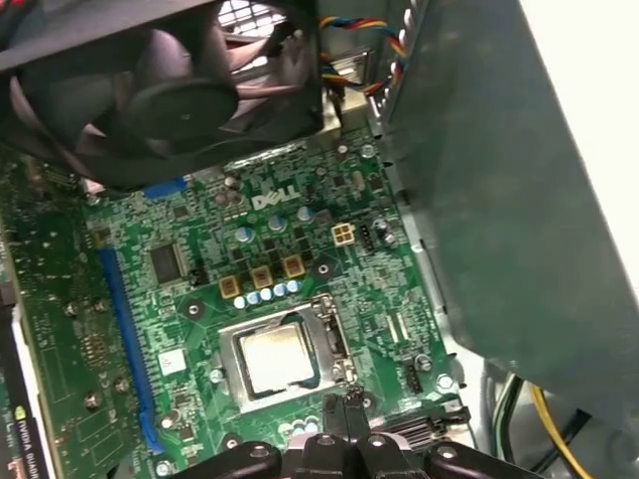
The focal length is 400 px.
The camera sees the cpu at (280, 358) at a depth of 0.21 meters.
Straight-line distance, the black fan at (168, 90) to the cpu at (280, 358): 0.14 meters.
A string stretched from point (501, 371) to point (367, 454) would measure 0.15 meters.
